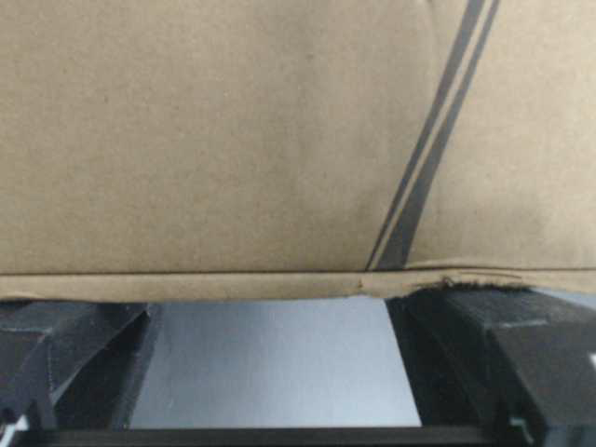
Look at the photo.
Find the depth of the surface at x=121, y=376.
a: 126 mm
b: 180 mm
c: 89 mm
d: 62 mm
=> a
Could you estimate how far the surface at x=267, y=239 is from the camera?
a: 50 mm
b: 100 mm
=> b
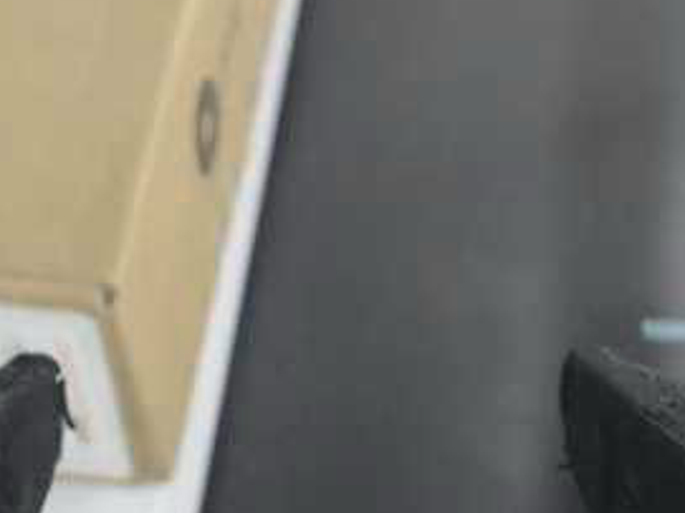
Find the depth of the surface at x=408, y=157.
a: 262 mm
b: 70 mm
c: 507 mm
d: 135 mm
=> c
Could you estimate how far the surface at x=157, y=385 is from the camera?
a: 3388 mm
b: 1595 mm
c: 354 mm
d: 751 mm
=> c
